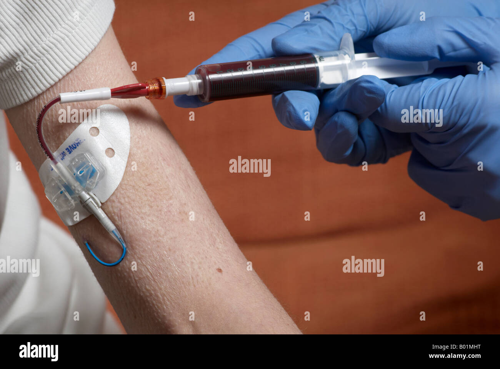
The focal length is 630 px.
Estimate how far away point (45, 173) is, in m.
0.300
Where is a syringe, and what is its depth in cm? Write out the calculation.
Pixel: (288, 73)
Edge pixels: (148, 88), (465, 63)
Size in pixels = sqrt((465 - 148)^2 + (88 - 63)^2) = 318 px
True size: about 16.6 cm
Depth = focal length * true size / size in pixels = 630 * 16.6 / 318 = 32.9 cm
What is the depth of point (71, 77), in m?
0.302
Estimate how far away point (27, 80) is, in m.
0.298
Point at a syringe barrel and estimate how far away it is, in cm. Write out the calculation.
Pixel: (258, 77)
Edge pixels: (203, 83), (318, 70)
Size in pixels = sqrt((318 - 203)^2 + (83 - 70)^2) = 116 px
True size: about 5.9 cm
Depth = focal length * true size / size in pixels = 630 * 5.9 / 116 = 32.0 cm
